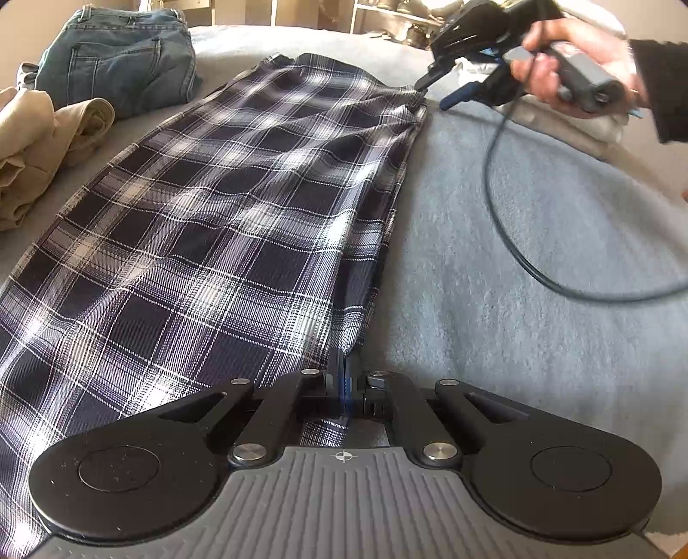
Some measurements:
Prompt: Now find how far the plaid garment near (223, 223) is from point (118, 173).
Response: 0.116 meters

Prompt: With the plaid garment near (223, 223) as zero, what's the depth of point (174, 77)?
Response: 0.068 meters

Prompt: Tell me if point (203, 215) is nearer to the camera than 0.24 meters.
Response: yes

